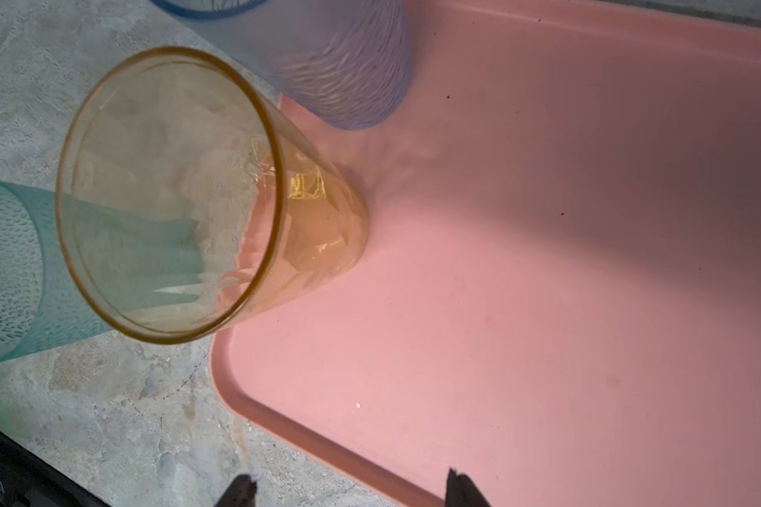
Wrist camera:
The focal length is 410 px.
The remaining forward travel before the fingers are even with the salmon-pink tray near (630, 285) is 118 millimetres.
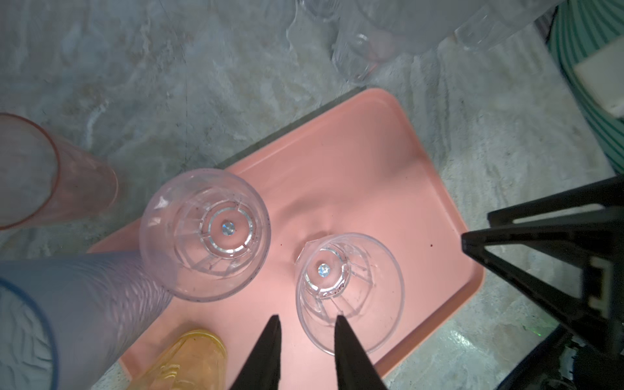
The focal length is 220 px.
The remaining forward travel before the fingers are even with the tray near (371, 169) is 193 millimetres.
